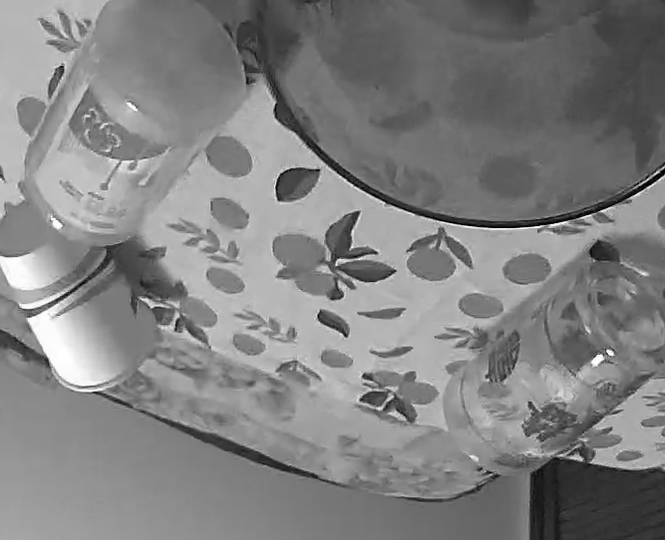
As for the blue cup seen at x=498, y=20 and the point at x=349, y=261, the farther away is the point at x=349, y=261.
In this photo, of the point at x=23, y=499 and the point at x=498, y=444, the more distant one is the point at x=23, y=499.
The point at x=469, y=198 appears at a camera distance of 9.9 centimetres.
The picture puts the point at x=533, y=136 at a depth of 10.2 centimetres.
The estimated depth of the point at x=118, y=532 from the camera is 184.3 centimetres.
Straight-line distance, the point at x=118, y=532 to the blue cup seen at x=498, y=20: 211.3 centimetres.
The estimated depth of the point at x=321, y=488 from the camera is 213.9 centimetres.
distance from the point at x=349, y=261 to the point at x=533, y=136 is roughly 18.0 centimetres
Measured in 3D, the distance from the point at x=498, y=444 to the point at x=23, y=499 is 203.7 centimetres.
